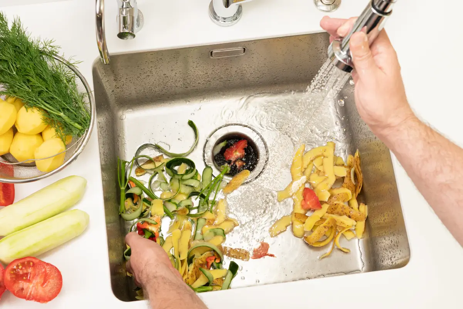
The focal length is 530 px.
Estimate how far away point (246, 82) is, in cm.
99.2
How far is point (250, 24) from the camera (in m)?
0.880
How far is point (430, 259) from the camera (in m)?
0.786
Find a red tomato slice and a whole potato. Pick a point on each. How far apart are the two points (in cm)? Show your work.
Red tomato slice: pixel (32, 279), depth ≈ 72.8 cm
Whole potato: pixel (49, 152), depth ≈ 75.2 cm
Gap in the image plane ≈ 17.5 cm
Depth gap = 75.2 − 72.8 = 2.4 cm
Distance = √(gap in the image plane² + depth gap²) = √(17.5² + 2.4²) = 17.7 cm
